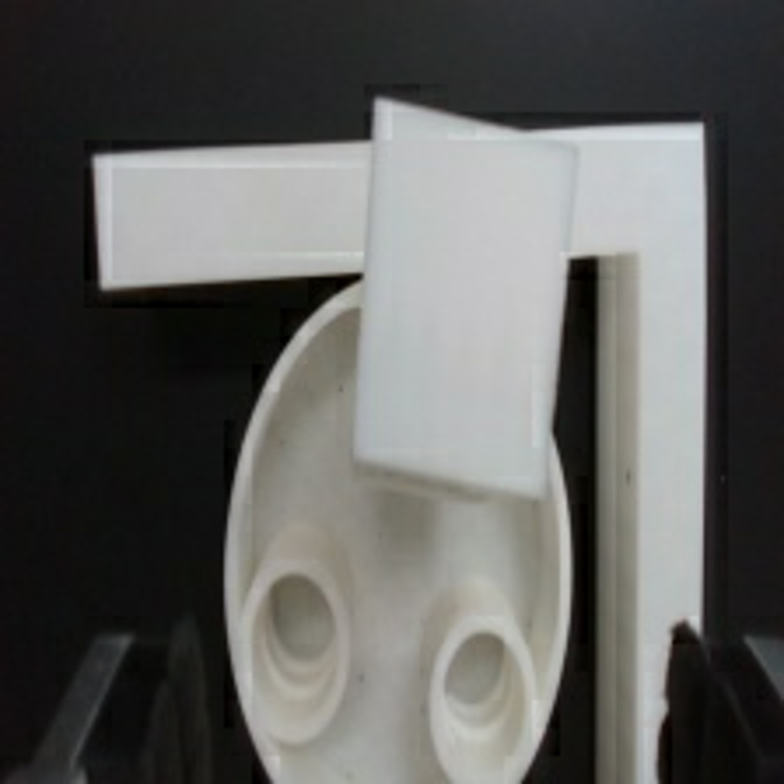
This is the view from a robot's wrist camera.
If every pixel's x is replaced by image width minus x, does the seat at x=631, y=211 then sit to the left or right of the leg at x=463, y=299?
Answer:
Left
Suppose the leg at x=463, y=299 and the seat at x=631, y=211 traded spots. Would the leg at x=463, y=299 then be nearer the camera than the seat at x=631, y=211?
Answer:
No
